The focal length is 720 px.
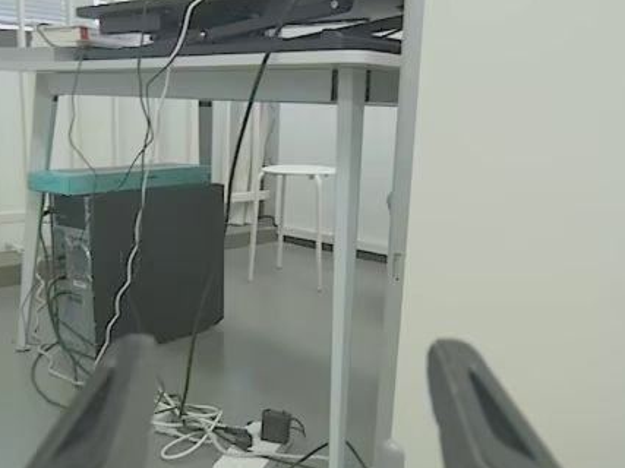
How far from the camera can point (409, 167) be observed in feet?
3.00

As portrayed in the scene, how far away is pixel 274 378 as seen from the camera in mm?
1833

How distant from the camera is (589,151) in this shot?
0.78 metres

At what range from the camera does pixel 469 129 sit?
0.86 meters

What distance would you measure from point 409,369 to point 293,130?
2.12 meters

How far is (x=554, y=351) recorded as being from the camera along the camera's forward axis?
0.83 meters

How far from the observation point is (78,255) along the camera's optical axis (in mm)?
1958

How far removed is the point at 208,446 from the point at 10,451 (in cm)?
40.5

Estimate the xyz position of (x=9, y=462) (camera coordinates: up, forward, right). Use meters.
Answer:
(-0.459, 1.382, -0.608)

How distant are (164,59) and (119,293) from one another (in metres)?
0.77

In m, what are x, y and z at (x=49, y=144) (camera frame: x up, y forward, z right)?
(0.240, 1.966, -0.714)

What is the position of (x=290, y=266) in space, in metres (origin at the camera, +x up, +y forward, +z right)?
(-0.143, 2.991, -0.094)

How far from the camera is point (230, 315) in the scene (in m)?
2.38

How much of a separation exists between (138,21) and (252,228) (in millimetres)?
1734

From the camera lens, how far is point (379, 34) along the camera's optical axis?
115.1 cm

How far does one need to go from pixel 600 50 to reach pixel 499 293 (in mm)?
292

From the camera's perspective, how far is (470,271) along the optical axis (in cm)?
89.0

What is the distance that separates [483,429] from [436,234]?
84.3cm
